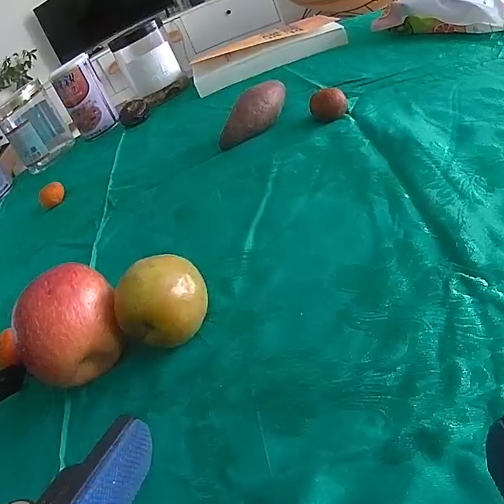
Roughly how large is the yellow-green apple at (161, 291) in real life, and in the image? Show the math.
Actual size ≈ 4.8 cm
Opposite edges: (161, 254), (161, 347)
Size in pixels = 347 - 254 = 93 px
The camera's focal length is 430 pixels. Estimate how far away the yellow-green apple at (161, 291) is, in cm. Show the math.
Distance from the camera = focal length × actual size / size in pixels = 430 × 4.8 / 93 = 22.2 cm
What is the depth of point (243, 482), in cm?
17.0
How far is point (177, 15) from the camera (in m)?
2.20
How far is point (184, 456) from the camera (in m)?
0.18
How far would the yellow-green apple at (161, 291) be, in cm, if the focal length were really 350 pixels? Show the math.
Distance from the camera = focal length × actual size / size in pixels = 350 × 4.8 / 93 = 18.1 cm
